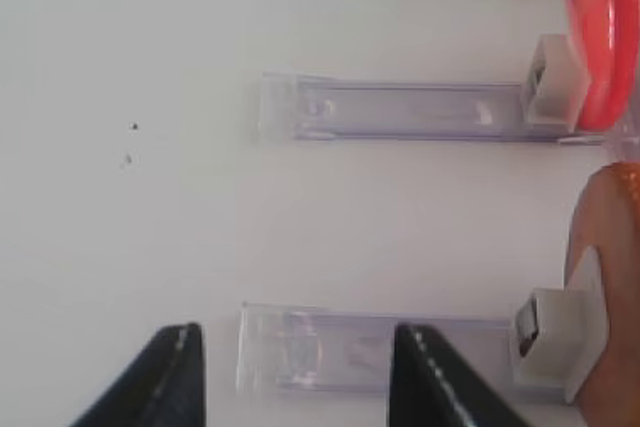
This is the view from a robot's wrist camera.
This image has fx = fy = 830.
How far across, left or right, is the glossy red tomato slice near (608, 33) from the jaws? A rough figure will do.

13 cm right.

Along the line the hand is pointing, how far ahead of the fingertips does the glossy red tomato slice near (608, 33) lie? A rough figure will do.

Around 23 cm.

